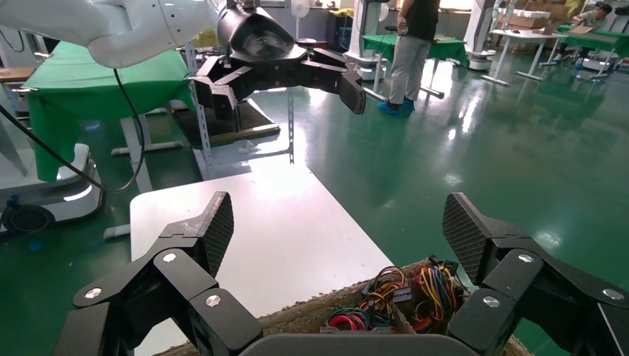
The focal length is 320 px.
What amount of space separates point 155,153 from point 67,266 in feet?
3.434

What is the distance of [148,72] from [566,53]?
5764 mm

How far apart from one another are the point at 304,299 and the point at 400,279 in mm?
331

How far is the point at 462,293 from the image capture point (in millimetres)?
388

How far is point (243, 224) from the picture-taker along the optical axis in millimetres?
861

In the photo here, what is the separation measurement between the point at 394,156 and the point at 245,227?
71.79 inches

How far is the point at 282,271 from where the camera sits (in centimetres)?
73.0

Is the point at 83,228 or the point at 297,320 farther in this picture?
the point at 83,228

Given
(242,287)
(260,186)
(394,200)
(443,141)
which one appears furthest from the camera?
(443,141)

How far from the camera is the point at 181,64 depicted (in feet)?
4.641

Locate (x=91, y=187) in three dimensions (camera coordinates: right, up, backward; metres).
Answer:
(-1.193, -0.030, -1.700)

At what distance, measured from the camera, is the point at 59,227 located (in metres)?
1.683

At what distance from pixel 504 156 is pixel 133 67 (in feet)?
8.407

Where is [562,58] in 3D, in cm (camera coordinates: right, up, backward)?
(365.5, 182.5, -475.9)

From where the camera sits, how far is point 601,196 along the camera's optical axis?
2120mm

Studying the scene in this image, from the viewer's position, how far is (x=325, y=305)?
38.5 centimetres

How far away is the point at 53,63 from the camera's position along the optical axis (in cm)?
139.4

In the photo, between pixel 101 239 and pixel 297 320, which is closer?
pixel 297 320

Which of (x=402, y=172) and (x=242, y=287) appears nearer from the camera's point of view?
(x=242, y=287)

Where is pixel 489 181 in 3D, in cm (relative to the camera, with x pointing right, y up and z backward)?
(120.9, 0.2, -225.6)

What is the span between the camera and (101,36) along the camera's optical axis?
0.484m

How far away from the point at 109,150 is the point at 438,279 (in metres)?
2.675

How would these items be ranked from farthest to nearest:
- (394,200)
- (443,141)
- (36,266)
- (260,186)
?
(443,141)
(394,200)
(36,266)
(260,186)
